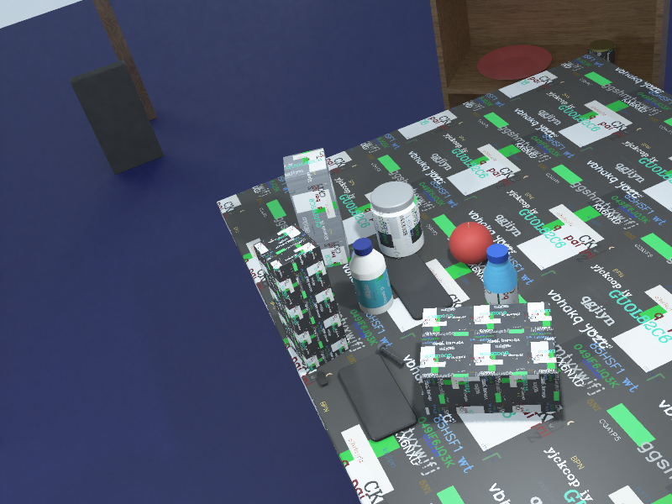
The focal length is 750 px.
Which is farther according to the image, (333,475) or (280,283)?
(333,475)

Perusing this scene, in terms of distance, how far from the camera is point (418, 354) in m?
1.16

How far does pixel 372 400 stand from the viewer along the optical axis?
1100 millimetres

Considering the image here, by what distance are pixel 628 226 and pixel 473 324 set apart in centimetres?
39.6

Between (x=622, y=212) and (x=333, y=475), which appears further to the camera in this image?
(x=333, y=475)

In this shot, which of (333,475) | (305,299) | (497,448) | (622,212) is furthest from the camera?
(333,475)

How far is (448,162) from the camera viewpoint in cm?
153.8

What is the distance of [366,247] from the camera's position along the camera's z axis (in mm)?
1177

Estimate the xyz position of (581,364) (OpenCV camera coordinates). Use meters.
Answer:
(0.355, 0.162, 1.079)

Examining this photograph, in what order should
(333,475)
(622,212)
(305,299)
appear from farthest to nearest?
(333,475) → (622,212) → (305,299)

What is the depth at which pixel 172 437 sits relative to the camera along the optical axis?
1963 mm

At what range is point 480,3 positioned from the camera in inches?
96.53

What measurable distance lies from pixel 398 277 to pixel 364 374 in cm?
21.7

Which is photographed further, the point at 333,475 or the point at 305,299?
the point at 333,475

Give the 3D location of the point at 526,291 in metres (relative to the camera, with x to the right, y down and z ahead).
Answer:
(0.309, 0.063, 1.214)

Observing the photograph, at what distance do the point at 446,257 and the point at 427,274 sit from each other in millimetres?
59

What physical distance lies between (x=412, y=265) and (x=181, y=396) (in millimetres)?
1018

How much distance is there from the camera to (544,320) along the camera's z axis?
104.9 cm

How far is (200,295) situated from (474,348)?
58.45 inches

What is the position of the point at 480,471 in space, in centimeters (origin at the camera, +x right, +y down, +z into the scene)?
(18.9, 28.9, 98.2)

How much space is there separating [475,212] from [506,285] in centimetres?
33.8

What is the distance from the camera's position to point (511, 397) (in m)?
1.02

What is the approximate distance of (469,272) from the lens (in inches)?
50.21
